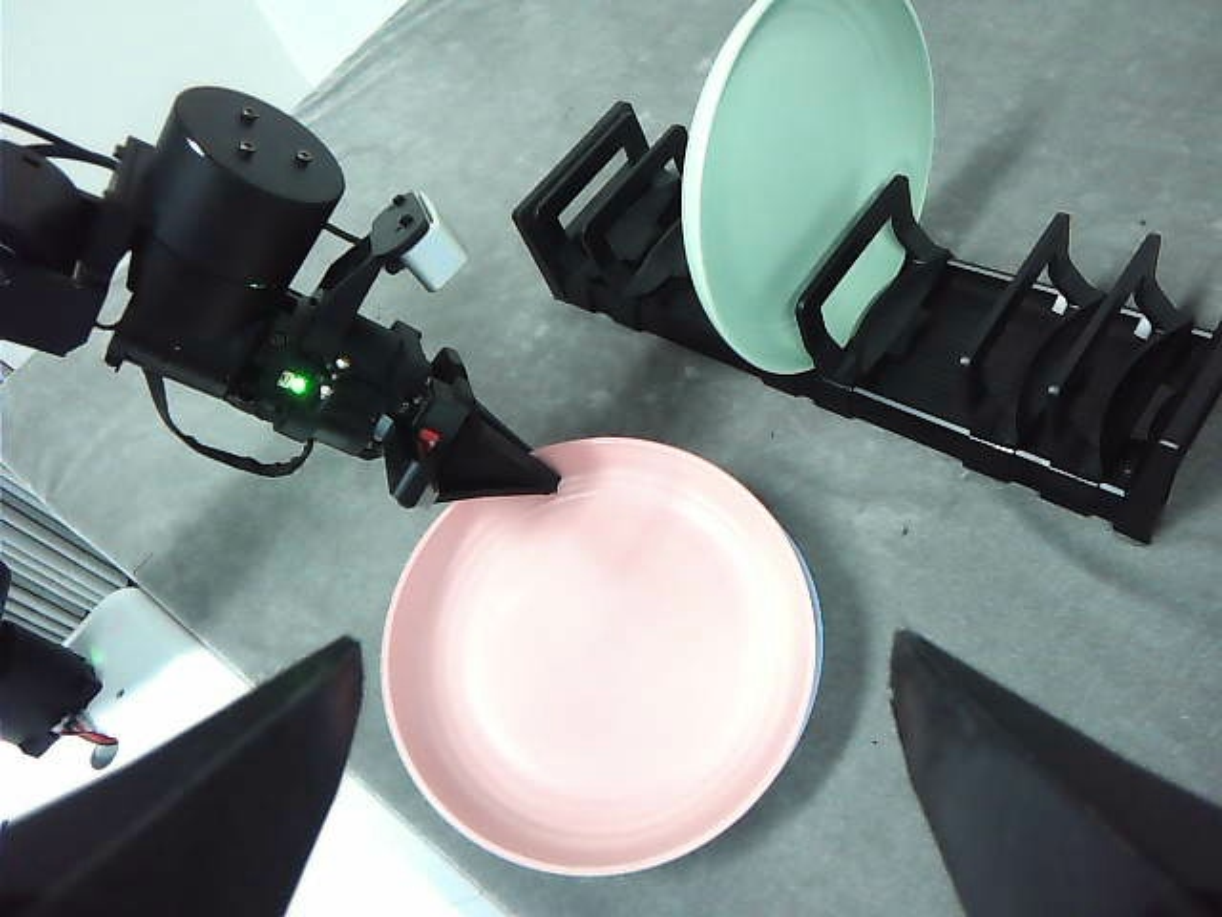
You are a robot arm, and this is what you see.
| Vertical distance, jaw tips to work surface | 30 centimetres |
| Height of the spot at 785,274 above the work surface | 7 centimetres |
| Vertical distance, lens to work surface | 41 centimetres |
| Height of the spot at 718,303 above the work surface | 11 centimetres |
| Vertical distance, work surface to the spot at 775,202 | 11 centimetres |
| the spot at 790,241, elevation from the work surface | 8 centimetres |
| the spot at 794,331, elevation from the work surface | 4 centimetres |
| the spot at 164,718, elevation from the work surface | 0 centimetres |
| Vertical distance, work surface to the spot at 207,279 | 23 centimetres |
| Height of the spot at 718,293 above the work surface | 11 centimetres |
